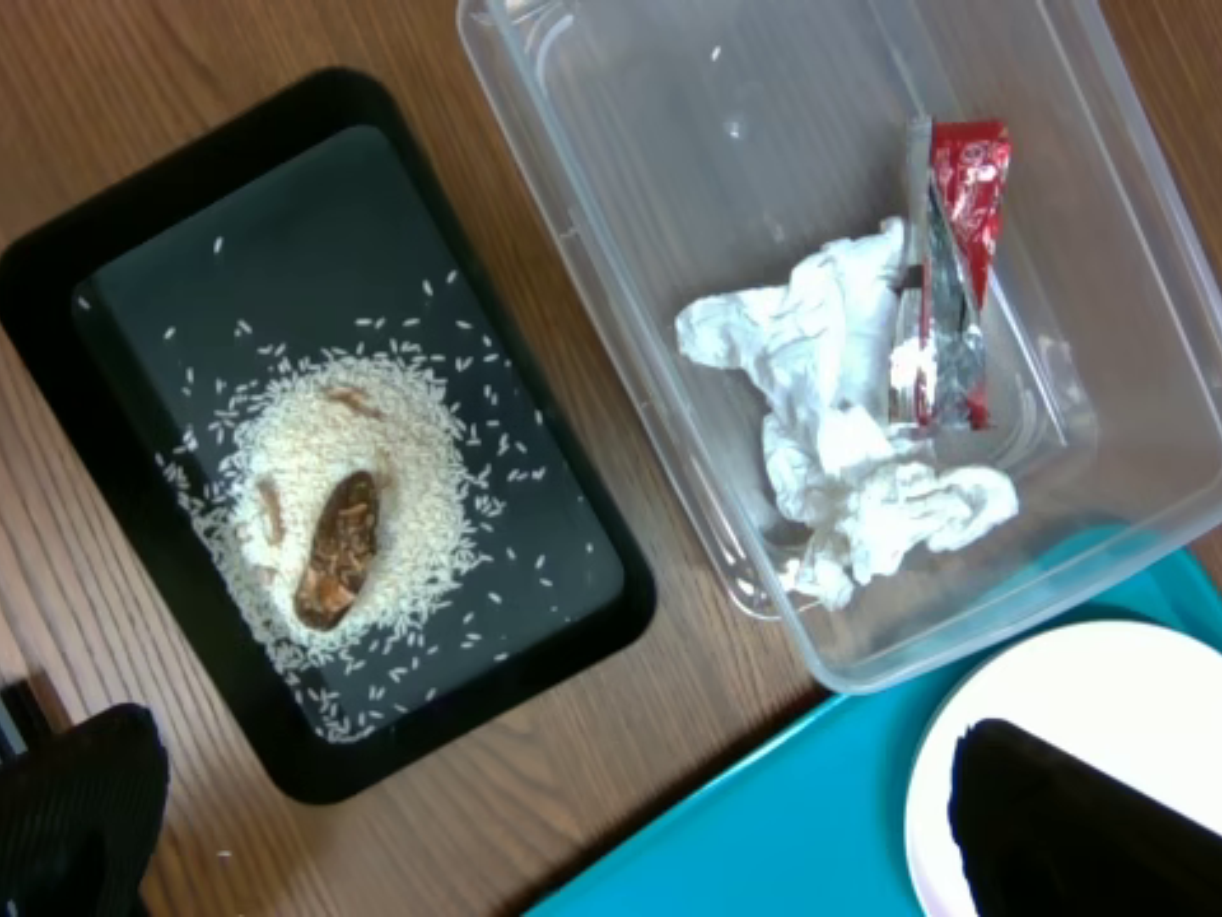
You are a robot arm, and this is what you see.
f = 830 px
the black tray long side (centimeters) = 28.2
lens-to-black tray distance (centimeters) = 36.8
width (the black tray) (centimeters) = 19.2
the white plate at (1116, 689) ↔ the black tray at (301, 187) distance (centimeters) = 44.8
sensor-to-white plate distance (centimeters) = 39.3
